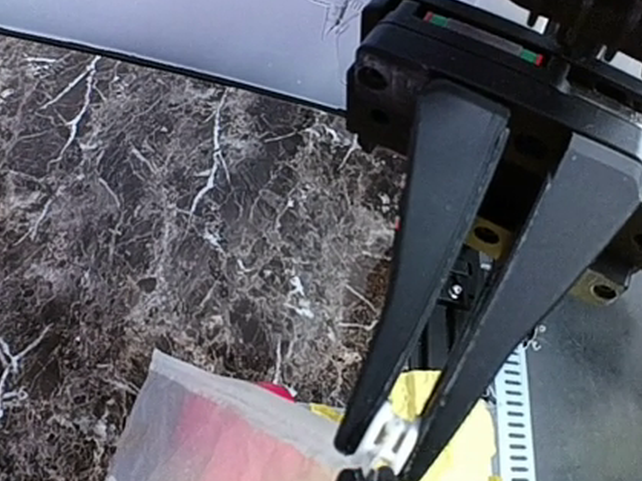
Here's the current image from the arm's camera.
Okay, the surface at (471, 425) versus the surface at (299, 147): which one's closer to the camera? surface at (471, 425)
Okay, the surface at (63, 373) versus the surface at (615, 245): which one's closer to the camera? surface at (615, 245)
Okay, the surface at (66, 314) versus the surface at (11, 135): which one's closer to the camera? surface at (66, 314)
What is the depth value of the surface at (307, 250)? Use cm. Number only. 50.9
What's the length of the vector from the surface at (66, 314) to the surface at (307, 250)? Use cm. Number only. 23.2
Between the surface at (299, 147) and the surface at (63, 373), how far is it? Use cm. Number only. 35.0
